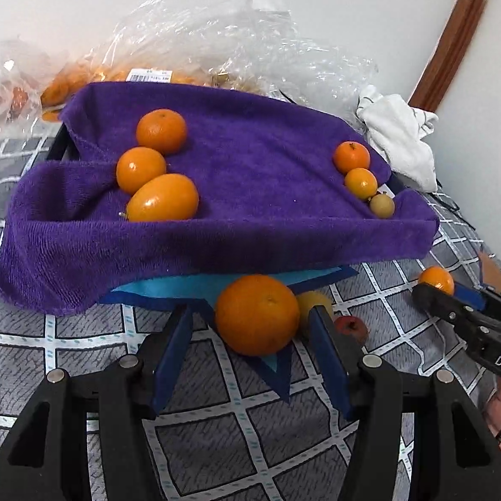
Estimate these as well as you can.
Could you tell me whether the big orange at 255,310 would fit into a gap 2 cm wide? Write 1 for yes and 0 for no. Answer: 0
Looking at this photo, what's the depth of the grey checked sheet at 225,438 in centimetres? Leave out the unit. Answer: 8.9
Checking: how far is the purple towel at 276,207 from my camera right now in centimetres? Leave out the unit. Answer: 19.7
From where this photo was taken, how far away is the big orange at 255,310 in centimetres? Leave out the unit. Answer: 11.0
